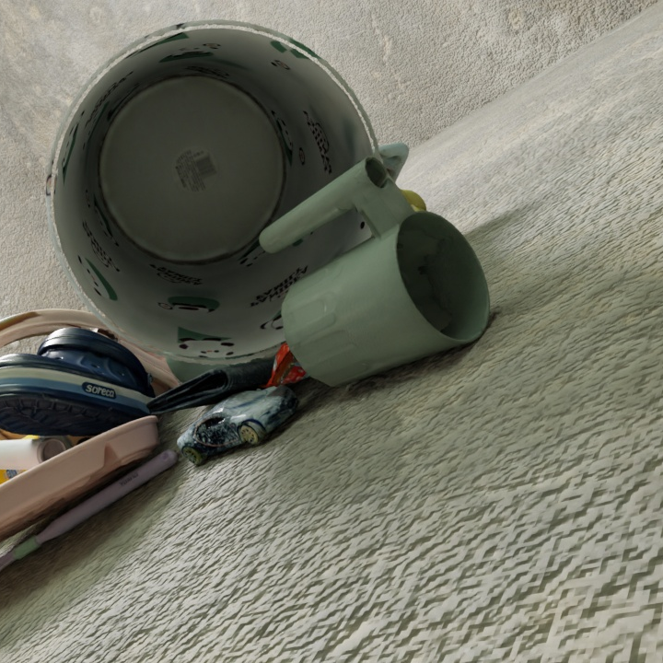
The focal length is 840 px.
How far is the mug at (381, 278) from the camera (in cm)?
52.6
